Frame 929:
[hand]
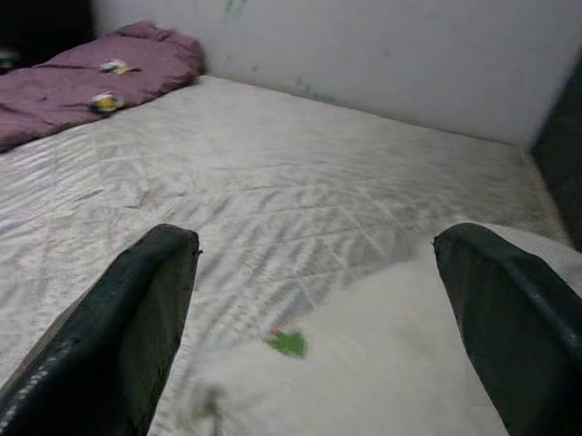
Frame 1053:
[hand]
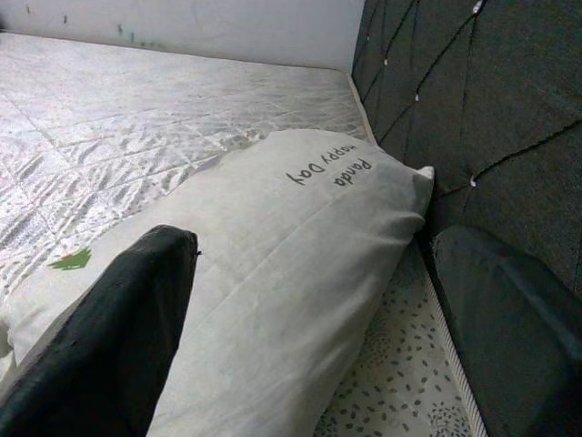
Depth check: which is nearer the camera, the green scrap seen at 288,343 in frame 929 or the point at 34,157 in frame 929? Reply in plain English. Of the green scrap seen at 288,343 in frame 929 and the point at 34,157 in frame 929, nearest the camera position is the green scrap seen at 288,343 in frame 929.
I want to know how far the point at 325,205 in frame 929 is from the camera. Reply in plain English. The image puts the point at 325,205 in frame 929 at a depth of 811 mm.
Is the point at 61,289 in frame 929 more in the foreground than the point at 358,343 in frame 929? no
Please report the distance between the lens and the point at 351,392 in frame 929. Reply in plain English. The scene depth at the point at 351,392 in frame 929 is 316 mm.
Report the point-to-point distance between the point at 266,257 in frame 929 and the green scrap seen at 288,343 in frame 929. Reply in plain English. Taking depth into account, the point at 266,257 in frame 929 and the green scrap seen at 288,343 in frame 929 are 290 mm apart.
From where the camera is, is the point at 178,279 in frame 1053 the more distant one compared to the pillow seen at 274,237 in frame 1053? no
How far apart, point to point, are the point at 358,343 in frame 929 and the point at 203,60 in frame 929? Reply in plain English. From the point at 358,343 in frame 929 to the point at 203,60 in frame 929 it is 1420 mm.
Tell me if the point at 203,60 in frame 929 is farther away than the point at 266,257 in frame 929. yes
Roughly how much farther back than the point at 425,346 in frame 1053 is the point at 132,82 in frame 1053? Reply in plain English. Seen from the camera, the point at 132,82 in frame 1053 lies further off than the point at 425,346 in frame 1053 by about 580 mm.
